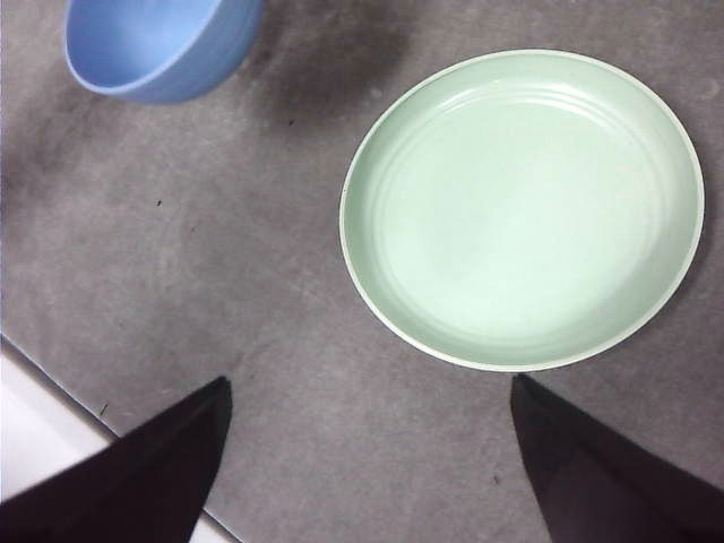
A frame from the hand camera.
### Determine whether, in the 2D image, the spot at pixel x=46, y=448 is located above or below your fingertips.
Below

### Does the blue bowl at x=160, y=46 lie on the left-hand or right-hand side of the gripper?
Left

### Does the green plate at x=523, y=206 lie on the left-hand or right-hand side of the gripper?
Right

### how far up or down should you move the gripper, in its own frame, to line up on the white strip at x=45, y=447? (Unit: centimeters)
17.5 centimeters down

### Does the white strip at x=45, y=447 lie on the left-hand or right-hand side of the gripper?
Left

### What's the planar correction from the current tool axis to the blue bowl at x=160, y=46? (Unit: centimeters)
14.3 centimeters left; 8.7 centimeters up

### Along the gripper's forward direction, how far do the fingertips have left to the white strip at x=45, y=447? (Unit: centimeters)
About 18.7 centimeters

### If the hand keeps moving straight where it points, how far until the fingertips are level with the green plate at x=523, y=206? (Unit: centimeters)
About 20.5 centimeters

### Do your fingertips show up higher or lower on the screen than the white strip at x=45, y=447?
Higher

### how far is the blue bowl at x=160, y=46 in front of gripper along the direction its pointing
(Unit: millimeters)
About 273 millimeters

